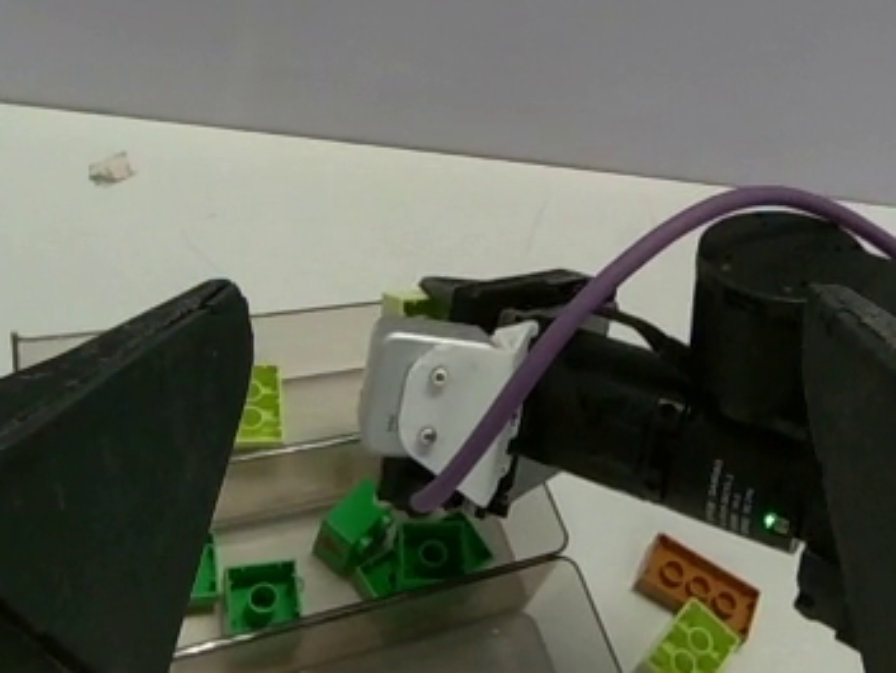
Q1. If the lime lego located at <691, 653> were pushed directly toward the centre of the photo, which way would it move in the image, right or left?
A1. Left

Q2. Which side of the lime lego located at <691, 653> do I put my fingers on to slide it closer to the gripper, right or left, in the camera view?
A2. Right

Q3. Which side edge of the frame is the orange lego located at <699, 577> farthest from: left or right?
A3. Left

